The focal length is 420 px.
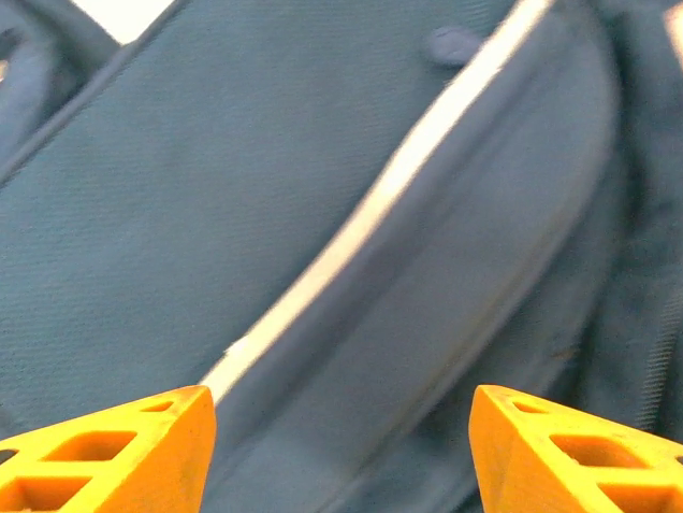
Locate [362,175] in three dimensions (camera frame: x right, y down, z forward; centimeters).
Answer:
(0.7, -2.9, 15.1)

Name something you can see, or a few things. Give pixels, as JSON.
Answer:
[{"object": "pale strip", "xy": [376, 202]}]

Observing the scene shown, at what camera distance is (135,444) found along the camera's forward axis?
0.067m

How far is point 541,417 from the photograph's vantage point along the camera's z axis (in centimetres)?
7.6

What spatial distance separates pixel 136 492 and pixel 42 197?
0.121 metres

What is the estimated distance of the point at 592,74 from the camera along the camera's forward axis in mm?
157

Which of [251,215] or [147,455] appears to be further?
[251,215]

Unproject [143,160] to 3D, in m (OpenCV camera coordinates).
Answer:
(-0.069, -0.033, 0.146)

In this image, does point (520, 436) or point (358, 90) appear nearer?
point (520, 436)

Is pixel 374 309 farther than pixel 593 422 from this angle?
Yes

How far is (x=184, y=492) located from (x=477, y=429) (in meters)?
0.061

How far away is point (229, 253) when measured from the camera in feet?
0.476

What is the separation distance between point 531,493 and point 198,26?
17.0cm

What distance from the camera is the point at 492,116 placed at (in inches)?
5.78

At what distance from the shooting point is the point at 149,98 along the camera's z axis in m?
0.148

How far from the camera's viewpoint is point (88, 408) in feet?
0.449

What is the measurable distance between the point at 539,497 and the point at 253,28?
0.163 meters

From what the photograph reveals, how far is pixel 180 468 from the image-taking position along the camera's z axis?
78 millimetres
